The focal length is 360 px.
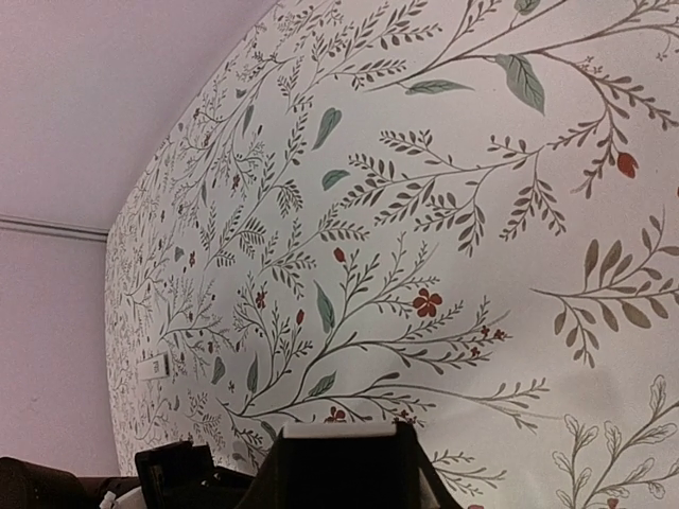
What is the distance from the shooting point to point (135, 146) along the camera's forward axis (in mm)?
548

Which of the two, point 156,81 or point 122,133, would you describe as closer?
point 156,81

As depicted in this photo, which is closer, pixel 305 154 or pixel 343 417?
pixel 343 417

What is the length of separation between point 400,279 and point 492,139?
80 mm

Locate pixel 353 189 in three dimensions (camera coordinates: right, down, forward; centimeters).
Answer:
(0.7, -3.6, 20.5)

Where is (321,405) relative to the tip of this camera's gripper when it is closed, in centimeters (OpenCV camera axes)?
(-1.3, 3.9, 11.2)

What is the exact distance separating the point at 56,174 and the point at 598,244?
0.814 meters

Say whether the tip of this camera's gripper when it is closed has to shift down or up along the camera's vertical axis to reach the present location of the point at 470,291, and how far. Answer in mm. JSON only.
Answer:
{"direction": "up", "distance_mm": 36}

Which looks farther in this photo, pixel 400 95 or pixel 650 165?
pixel 400 95

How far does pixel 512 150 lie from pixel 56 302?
3.273 ft

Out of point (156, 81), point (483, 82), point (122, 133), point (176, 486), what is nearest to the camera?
point (483, 82)

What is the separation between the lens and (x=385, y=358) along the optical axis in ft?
0.583

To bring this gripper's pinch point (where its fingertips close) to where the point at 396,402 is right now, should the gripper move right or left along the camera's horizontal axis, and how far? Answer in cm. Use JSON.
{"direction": "right", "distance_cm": 2.6}

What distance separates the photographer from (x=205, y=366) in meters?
0.318

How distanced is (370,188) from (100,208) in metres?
0.787

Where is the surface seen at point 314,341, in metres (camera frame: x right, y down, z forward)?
(-0.016, 0.054, 0.215)

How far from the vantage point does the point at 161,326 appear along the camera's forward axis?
0.418 meters

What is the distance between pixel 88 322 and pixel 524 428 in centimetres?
97.1

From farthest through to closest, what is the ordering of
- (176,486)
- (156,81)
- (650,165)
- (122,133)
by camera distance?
1. (122,133)
2. (156,81)
3. (176,486)
4. (650,165)

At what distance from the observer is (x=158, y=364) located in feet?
1.348

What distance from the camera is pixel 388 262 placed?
0.183m

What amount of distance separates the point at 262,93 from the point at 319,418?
0.872ft

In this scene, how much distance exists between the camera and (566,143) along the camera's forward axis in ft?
0.406

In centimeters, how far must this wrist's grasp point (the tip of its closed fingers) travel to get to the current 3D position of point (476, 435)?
7.8

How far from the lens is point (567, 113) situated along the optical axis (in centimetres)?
12.3

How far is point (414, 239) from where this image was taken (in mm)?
174

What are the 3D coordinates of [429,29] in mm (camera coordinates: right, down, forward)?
(50, -128, 176)
